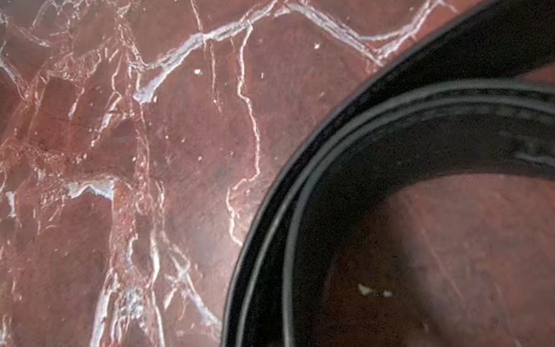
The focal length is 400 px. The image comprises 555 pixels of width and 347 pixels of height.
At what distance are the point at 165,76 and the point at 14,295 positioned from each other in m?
0.114

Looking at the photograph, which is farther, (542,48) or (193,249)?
(193,249)

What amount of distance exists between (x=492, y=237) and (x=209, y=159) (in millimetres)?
99

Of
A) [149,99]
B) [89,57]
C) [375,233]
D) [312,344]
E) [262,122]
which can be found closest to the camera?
[312,344]

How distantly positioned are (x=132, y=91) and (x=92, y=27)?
53 mm

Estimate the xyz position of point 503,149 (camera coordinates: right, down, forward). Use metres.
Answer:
(0.060, -0.006, 0.105)

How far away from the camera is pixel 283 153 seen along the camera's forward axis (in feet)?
0.467

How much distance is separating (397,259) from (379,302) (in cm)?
1.2

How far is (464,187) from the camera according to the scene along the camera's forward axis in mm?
114

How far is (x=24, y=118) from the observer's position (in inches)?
8.59

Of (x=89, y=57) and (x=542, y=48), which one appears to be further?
(x=89, y=57)

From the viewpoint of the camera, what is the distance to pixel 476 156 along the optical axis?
10.9cm

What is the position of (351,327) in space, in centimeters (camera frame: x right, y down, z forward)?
(2.1, 4.1, 12.1)

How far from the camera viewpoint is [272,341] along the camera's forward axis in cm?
10.7

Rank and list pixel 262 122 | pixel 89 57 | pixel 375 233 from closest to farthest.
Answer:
pixel 375 233 → pixel 262 122 → pixel 89 57

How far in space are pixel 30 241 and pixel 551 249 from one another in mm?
205

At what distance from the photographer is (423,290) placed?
11.4 cm

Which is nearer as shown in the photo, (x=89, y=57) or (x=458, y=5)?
(x=458, y=5)

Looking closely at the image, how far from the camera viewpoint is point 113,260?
0.168 meters

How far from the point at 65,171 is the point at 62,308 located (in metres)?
0.057

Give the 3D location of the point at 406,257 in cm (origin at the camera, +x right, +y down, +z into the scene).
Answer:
(3.7, 2.2, 11.7)

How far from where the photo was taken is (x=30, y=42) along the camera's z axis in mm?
232

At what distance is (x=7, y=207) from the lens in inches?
8.19
